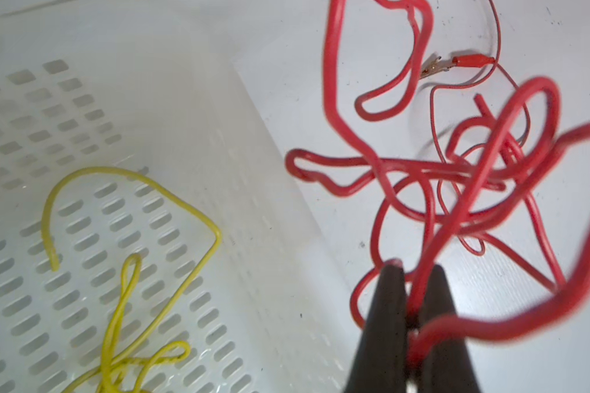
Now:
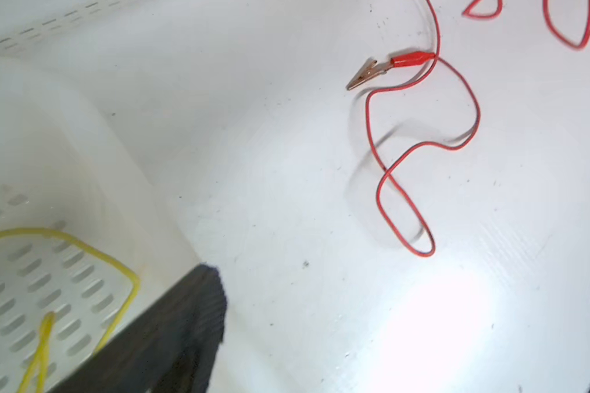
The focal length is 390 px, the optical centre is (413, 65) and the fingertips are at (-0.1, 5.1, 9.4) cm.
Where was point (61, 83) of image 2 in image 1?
[201, 33]
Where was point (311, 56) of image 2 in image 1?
[381, 43]
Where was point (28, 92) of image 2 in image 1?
[173, 37]
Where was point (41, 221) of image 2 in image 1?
[126, 163]
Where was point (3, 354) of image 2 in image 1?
[84, 287]
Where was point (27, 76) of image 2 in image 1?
[176, 21]
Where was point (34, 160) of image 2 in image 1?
[146, 103]
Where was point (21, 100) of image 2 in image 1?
[164, 43]
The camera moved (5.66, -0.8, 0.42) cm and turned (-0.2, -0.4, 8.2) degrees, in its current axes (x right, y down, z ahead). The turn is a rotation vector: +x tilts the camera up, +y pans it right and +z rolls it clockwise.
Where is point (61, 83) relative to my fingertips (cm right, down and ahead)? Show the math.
Same point in image 1: (201, 33)
Lens distortion: small
Without the rotation = (201, 33) rotated by (0.2, 0.4, -8.2) degrees = (202, 62)
Shift in x = 202 - 61 = 141 px
Pixels from centre = 202 - 413 = -211 px
Depth = (focal length * move right - pixels from centre * move ahead) / shift = (390 * 5.66 - (-211) * 0.42) / 141 = (2207.4 - (-88.62)) / 141 = 2296.02 / 141 = 16.3 cm
Right of the camera = (x - centre x) * depth / focal length = (61 - 413) * 16.3 / 390 = -14.7 cm
Down from the camera = (y - centre y) * depth / focal length = (83 - 65) * 16.3 / 390 = 0.8 cm
Offset = (right, down, depth) - fingertips = (-14.7, 0.8, 16.3) - (-0.1, 5.1, 9.4) = (-14.6, -4.3, 6.9) cm
Is that point where the fingertips would close? no
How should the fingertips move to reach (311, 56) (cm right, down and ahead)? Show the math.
Same point in image 1: (381, 43)
Lens distortion: small
Without the rotation = (381, 43) rotated by (0.2, 0.4, -8.2) degrees = (381, 46)
Shift in x = 381 - 311 = 70 px
Pixels from centre = 381 - 413 = -32 px
Depth = (focal length * move right - pixels from centre * move ahead) / shift = (390 * 5.66 - (-32) * 0.42) / 70 = (2207.4 - (-13.44)) / 70 = 2220.84 / 70 = 31.7 cm
Right of the camera = (x - centre x) * depth / focal length = (311 - 413) * 31.7 / 390 = -8.3 cm
Down from the camera = (y - centre y) * depth / focal length = (56 - 65) * 31.7 / 390 = -0.7 cm
Offset = (right, down, depth) - fingertips = (-8.3, -0.7, 31.7) - (-0.1, 5.1, 9.4) = (-8.2, -5.8, 22.3) cm
Is that point where the fingertips would close? no
